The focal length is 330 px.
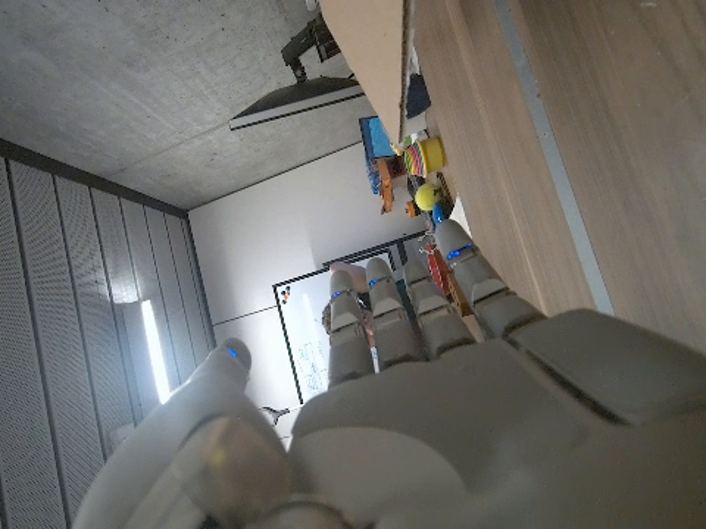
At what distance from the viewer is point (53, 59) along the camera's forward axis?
3.397ft

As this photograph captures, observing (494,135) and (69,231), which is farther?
(69,231)

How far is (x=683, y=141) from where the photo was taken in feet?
0.54

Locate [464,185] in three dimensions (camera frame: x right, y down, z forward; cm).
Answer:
(15.4, -10.2, 49.6)

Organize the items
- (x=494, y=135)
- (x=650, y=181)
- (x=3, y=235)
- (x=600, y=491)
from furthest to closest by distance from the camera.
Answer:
(x=3, y=235) > (x=494, y=135) > (x=650, y=181) > (x=600, y=491)

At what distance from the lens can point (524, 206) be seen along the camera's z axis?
327mm

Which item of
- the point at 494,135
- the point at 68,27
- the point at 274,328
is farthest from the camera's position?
the point at 274,328

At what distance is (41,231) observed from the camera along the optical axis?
1.31 m

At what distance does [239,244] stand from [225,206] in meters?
0.31

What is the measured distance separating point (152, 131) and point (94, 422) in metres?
1.29

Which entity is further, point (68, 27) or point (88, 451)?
point (88, 451)

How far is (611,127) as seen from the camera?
0.666 ft

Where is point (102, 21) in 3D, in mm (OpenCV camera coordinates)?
(-807, -718, 987)

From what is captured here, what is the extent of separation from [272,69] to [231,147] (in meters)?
0.60

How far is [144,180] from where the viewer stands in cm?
190.6

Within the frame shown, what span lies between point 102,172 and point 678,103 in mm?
2218

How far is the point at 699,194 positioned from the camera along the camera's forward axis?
0.16 m

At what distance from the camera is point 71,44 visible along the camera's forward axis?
3.329 feet

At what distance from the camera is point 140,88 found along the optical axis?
4.195ft

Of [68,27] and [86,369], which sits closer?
[68,27]

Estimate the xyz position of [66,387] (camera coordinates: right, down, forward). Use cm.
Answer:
(-122.0, 48.0, 122.6)

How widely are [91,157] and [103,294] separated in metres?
0.65

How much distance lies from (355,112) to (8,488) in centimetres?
221.6
